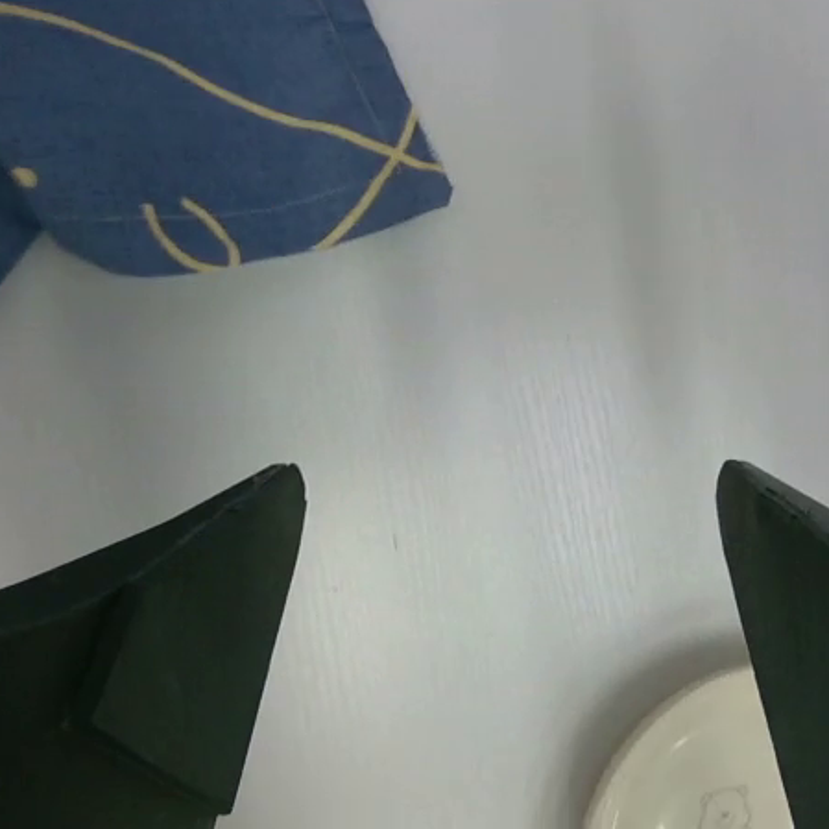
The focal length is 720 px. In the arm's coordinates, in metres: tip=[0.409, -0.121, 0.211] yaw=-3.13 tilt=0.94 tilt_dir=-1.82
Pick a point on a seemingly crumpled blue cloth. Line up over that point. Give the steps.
Seemingly crumpled blue cloth: pixel (180, 109)
Spot straight below the gripper: (376, 441)
Error right in the image ≈ -0.081 m
Error up in the image ≈ 0.133 m
Image right, in the arm's axes = (cos(yaw), sin(yaw)) = (cos(-3.13), sin(-3.13)) = (-1.000, -0.012)
Image up, in the arm's axes = (-sin(yaw), cos(yaw)) = (0.012, -1.000)
Move = error right × image right + error up × image up = -0.081 × (-1.000, -0.012) + 0.133 × (0.012, -1.000) = (0.083, -0.132) m
Target = tip + move = (0.409, -0.121) + (0.083, -0.132) = (0.492, -0.253) m
Length of the move = √(0.083² + (-0.132)²) = 0.156 m
Lined up before moving (within 0.02 m)? 0.156 ≥ 0.02, so no
